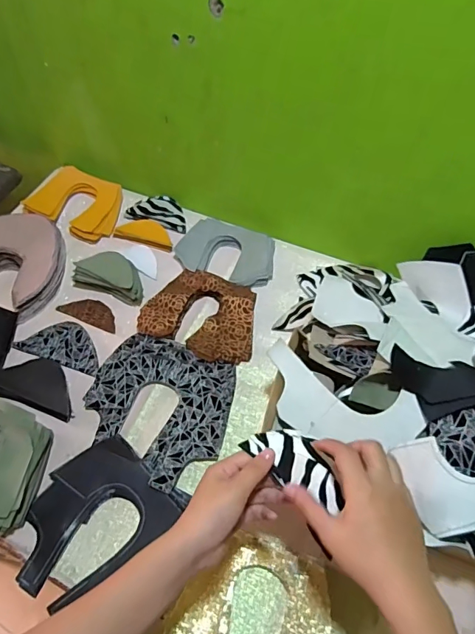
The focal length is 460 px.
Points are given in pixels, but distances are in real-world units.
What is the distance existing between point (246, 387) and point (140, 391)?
149 mm

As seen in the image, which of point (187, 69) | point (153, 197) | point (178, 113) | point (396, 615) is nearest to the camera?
point (396, 615)

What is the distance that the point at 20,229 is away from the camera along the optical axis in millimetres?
719

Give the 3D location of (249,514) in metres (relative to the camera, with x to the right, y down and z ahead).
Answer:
(0.010, 0.192, 0.438)

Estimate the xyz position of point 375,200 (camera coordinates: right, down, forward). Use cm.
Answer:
(19.2, -16.3, 67.7)

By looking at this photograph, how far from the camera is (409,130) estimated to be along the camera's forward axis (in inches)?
22.82

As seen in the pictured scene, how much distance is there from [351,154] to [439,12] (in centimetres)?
17.8

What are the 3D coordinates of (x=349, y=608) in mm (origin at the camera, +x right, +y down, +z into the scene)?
(118, 313, 489)

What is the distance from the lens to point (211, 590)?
49.2cm

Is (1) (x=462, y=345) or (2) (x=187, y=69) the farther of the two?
(2) (x=187, y=69)

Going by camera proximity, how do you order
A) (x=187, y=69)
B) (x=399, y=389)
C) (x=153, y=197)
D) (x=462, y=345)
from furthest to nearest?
(x=153, y=197)
(x=187, y=69)
(x=462, y=345)
(x=399, y=389)

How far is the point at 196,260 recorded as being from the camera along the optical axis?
0.749 m

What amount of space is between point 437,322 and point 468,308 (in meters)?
0.050

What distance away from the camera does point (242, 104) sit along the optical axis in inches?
25.52

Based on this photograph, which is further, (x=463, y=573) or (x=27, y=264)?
(x=27, y=264)

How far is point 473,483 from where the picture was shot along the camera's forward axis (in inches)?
16.72

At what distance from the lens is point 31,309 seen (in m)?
0.694

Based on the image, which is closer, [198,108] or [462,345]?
[462,345]

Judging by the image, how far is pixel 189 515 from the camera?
0.393 metres

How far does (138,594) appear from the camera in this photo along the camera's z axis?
34.8 cm

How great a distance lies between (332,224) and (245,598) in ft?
1.758

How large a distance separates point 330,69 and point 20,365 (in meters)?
0.569

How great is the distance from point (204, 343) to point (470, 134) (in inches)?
16.22
